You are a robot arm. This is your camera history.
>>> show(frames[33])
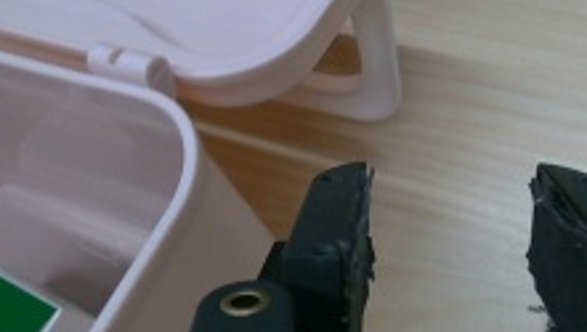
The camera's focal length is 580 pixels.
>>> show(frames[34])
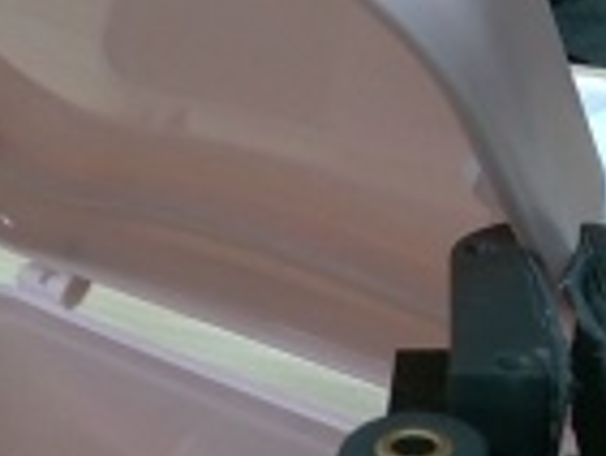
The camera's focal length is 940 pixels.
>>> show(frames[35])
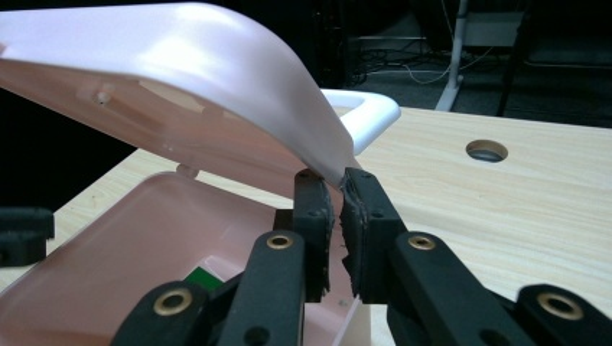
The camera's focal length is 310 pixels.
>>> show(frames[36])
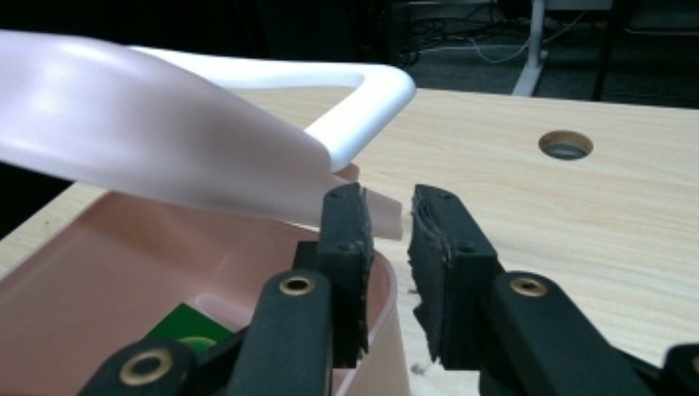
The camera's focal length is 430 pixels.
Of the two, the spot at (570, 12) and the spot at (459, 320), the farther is the spot at (570, 12).
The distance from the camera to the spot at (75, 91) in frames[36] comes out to nine centimetres.
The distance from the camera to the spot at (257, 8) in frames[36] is one hundred fifty-two centimetres.
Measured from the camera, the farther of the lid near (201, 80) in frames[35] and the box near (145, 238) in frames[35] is the box.
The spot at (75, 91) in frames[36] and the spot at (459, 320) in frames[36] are nine centimetres apart.
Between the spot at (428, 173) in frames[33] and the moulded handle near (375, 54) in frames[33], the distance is six centimetres.
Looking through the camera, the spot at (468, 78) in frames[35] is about one hundred seventy-four centimetres away.
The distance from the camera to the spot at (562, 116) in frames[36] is forty-six centimetres.
